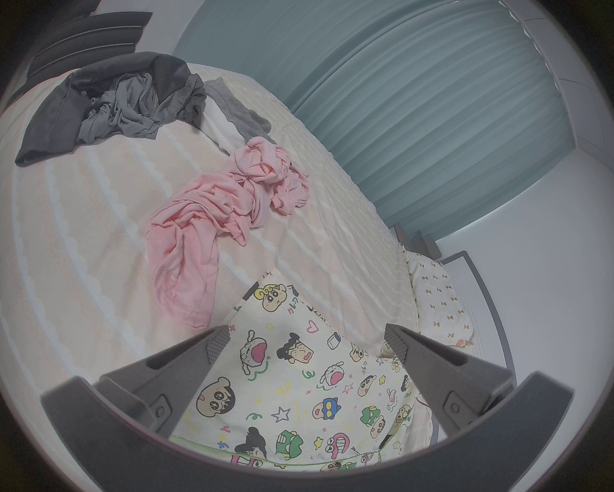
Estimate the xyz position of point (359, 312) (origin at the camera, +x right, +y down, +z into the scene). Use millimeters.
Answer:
(130, 163, 382)

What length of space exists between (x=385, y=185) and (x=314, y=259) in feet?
3.830

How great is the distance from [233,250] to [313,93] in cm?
129.3

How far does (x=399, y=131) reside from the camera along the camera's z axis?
0.926 metres

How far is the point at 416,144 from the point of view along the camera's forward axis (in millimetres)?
944

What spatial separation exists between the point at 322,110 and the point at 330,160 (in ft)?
1.682

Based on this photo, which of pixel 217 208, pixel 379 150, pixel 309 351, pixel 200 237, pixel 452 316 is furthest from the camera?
pixel 379 150

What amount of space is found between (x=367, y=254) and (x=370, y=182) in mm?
880

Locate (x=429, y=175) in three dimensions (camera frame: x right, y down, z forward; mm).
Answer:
(960, -548, 1042)

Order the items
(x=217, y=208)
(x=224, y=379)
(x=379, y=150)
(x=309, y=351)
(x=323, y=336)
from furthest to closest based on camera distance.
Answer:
1. (x=379, y=150)
2. (x=323, y=336)
3. (x=309, y=351)
4. (x=217, y=208)
5. (x=224, y=379)

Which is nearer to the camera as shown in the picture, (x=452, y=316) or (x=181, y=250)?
(x=181, y=250)

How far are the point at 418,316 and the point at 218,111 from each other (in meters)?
1.121

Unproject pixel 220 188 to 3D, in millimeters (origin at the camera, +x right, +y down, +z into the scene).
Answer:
(-123, -82, 214)

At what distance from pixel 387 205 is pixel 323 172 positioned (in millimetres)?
908

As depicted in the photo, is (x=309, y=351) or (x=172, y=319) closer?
(x=172, y=319)

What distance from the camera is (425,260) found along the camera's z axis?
3.292 feet

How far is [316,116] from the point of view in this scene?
3.342 ft

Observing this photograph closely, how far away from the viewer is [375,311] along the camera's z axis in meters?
0.452

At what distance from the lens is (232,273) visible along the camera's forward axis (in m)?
0.222

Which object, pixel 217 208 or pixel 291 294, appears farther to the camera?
pixel 291 294

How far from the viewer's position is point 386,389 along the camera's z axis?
28.4 centimetres

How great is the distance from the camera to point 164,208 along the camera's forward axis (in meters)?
0.176

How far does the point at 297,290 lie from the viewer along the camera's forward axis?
0.288 m
